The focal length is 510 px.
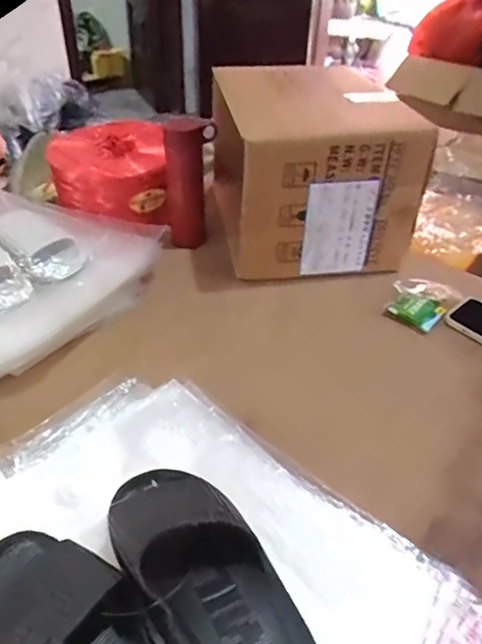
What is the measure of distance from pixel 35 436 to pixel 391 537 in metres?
0.397

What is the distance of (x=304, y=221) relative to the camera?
75.6 centimetres

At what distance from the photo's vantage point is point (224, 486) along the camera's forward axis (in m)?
0.548

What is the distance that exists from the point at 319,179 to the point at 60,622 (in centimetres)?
59.5

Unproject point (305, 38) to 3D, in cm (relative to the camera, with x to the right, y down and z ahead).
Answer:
(30.0, -132.0, 236.9)

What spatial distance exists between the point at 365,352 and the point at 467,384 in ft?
0.494

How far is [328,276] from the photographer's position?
2.655ft

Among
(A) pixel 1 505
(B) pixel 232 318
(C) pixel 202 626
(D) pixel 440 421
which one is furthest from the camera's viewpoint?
(B) pixel 232 318

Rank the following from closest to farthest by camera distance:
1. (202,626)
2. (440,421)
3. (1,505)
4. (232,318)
(202,626) < (1,505) < (440,421) < (232,318)

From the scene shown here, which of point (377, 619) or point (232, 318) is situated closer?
point (377, 619)

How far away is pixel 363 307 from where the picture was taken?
777 mm

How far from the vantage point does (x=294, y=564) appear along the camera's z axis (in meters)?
0.541

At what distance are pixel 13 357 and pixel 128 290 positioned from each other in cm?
21.7

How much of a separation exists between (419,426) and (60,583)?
54.9 centimetres

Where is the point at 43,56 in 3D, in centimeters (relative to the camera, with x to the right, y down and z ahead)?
(-79.0, -106.0, 201.9)

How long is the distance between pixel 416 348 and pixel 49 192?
741mm

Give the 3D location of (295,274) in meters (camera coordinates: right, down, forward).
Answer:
(0.087, -0.075, 0.809)

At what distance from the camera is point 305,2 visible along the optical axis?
2.248m

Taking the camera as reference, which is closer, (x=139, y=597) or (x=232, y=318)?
(x=139, y=597)

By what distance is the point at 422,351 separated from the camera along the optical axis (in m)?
0.737

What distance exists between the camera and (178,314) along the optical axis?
2.815 ft

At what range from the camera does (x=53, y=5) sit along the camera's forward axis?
6.678 ft
